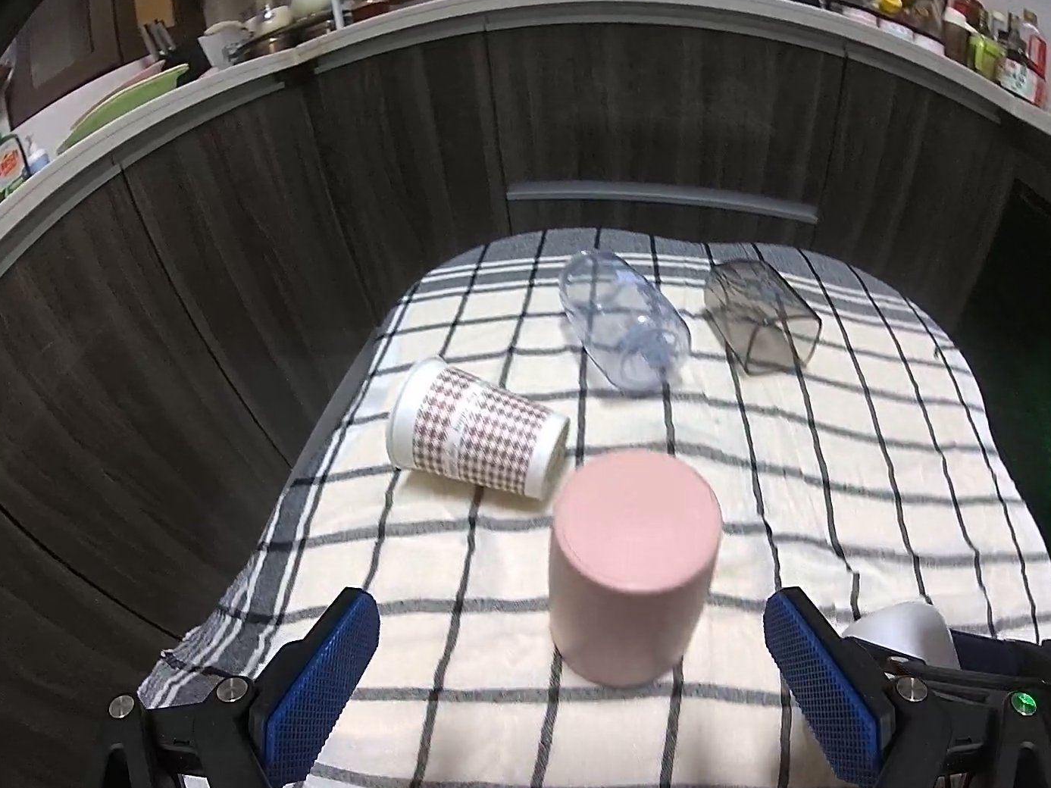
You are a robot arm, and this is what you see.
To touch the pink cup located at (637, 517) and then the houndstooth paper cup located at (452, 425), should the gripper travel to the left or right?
left
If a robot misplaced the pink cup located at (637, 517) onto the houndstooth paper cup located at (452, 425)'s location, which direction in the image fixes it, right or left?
right
